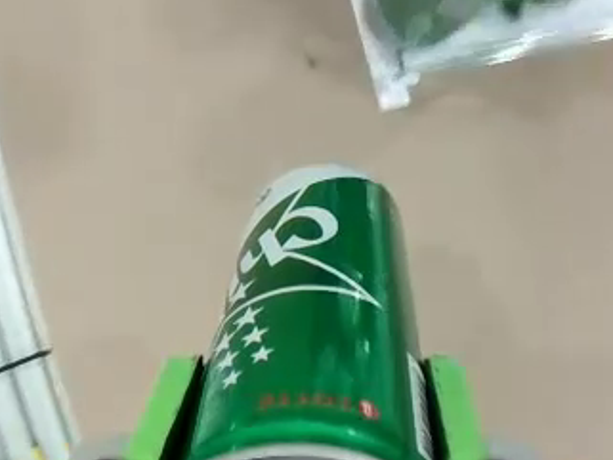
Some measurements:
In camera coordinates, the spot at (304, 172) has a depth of 19.5 cm.
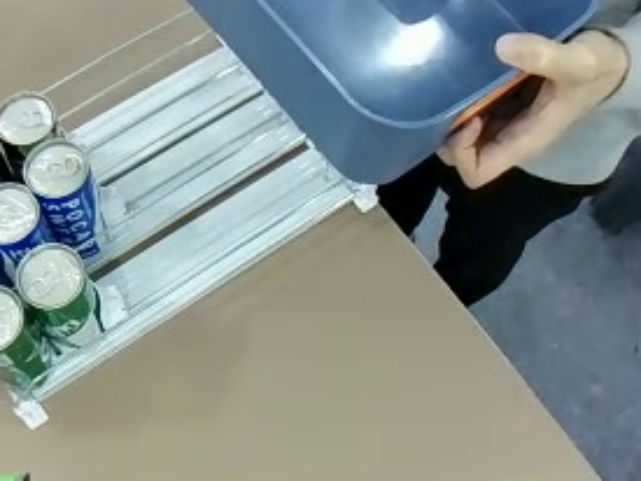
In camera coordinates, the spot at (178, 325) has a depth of 72.8 cm.
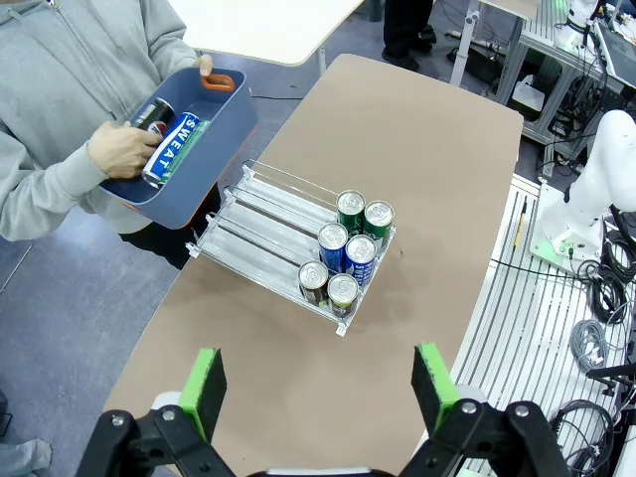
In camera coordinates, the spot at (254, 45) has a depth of 108.6 cm.
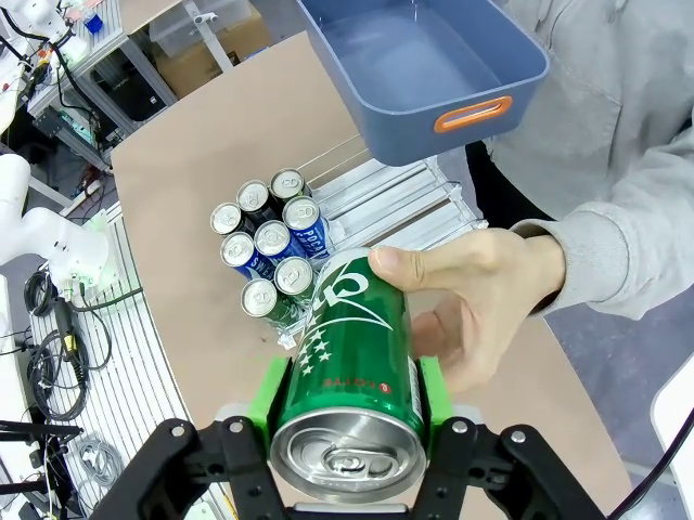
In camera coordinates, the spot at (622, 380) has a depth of 128.1 cm.
